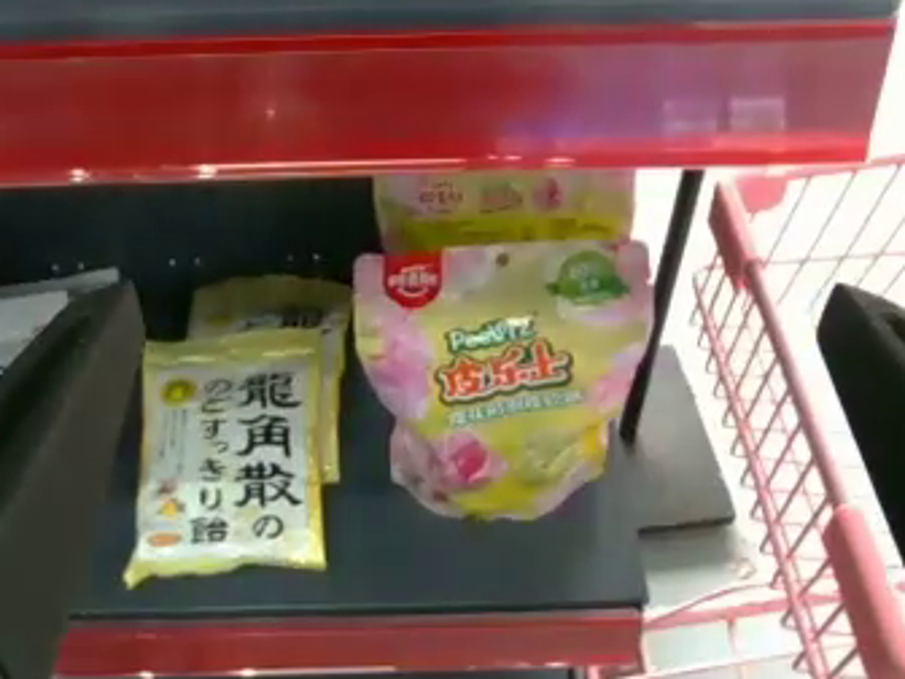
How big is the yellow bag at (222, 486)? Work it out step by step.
Real span: about 17.1 cm
Edge pixels: (219, 339), (224, 571)
Span in the image = sqrt((224 - 219)^2 + (571 - 339)^2) = 232 px
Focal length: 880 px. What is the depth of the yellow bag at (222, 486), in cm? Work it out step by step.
Depth = focal length * real span / span in the image = 880 * 17.1 / 232 = 64.9 cm
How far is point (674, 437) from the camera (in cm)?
120.0
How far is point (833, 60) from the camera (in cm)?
25.3
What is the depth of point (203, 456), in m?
0.618
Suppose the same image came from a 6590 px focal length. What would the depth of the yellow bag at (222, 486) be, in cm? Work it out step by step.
Depth = focal length * real span / span in the image = 6590 * 17.1 / 232 = 485.7 cm
